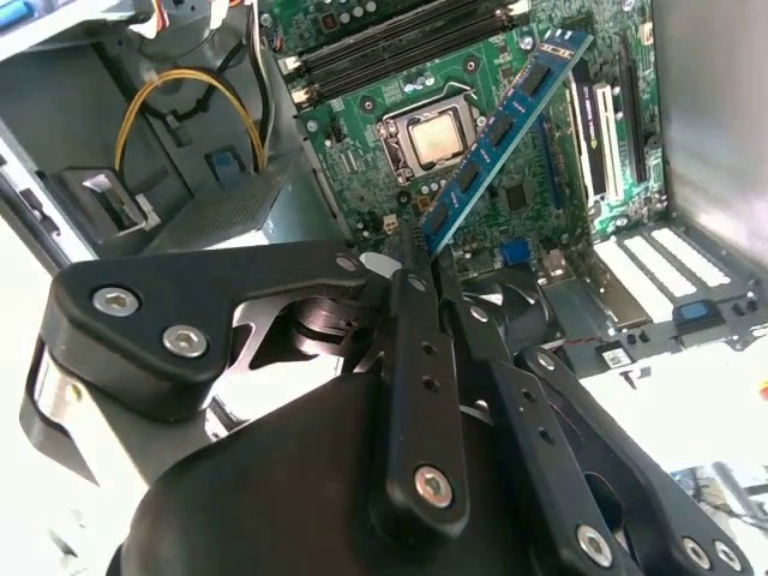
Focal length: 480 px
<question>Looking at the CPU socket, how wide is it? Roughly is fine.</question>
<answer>6 cm.</answer>
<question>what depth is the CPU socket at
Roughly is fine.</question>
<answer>34 cm.</answer>
